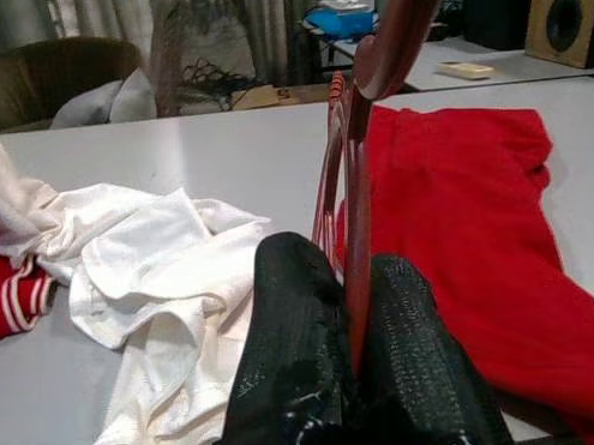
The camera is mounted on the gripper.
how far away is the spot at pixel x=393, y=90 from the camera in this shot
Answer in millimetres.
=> 65 millimetres.
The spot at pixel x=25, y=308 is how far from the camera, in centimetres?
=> 33.2 centimetres.
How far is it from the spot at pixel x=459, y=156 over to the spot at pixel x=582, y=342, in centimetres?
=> 22.1 centimetres.
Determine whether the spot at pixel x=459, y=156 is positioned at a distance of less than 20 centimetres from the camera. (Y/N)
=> N.
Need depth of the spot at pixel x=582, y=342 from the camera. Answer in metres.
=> 0.241 metres.
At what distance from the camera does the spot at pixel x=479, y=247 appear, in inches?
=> 12.8 inches.
